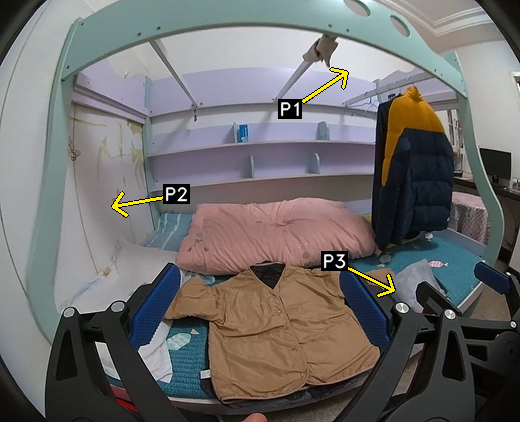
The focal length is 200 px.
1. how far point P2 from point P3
Roughly 132.3 cm.
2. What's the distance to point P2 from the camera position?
Roughly 80.4 cm.
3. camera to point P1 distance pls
Roughly 128.3 cm.
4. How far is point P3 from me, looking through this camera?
Roughly 60.4 cm.
